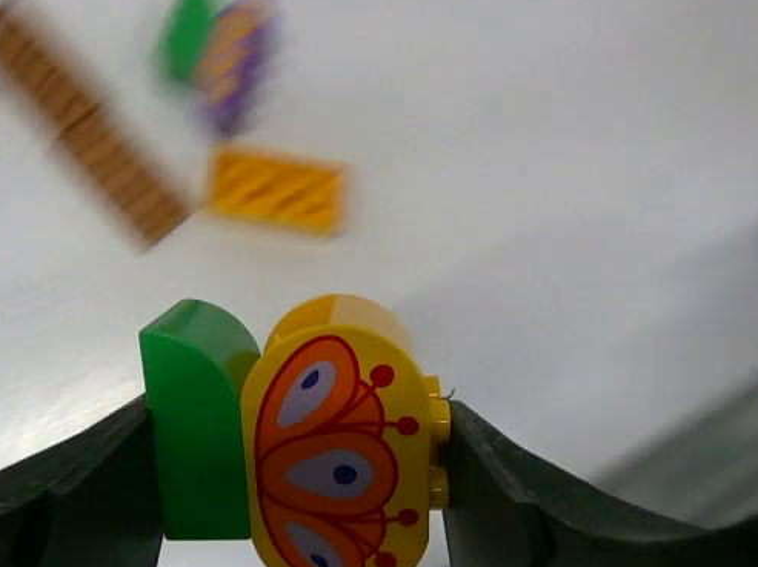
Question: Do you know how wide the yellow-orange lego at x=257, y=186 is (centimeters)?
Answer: 3.2 cm

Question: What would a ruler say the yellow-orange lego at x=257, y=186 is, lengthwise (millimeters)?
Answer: 63 mm

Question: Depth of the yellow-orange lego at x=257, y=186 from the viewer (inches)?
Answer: 11.3 in

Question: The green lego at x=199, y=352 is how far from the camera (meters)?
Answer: 0.120 m

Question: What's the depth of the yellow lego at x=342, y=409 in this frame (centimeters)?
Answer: 12.1 cm

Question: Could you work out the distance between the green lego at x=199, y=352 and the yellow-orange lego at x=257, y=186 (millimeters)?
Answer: 182 mm

